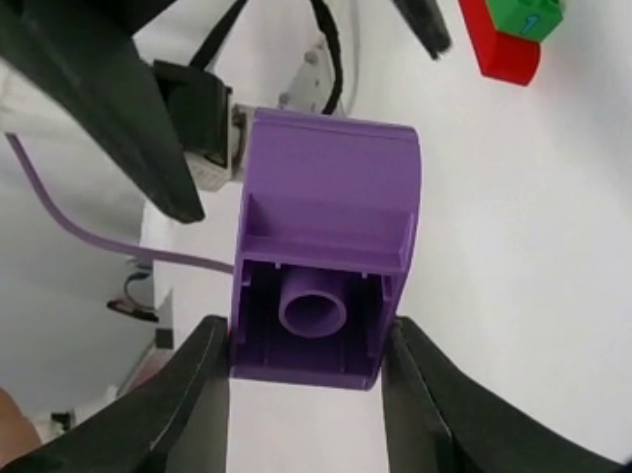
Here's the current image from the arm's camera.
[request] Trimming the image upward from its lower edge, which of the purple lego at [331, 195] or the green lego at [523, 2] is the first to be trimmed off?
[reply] The purple lego.
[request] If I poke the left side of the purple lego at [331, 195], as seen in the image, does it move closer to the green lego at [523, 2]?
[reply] Yes.
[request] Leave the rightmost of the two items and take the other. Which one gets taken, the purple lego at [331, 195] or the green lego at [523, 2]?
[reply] The purple lego.
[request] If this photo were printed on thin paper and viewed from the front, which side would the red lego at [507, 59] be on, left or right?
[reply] Right.
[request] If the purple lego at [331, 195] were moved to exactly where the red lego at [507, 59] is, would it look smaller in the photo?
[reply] Yes.
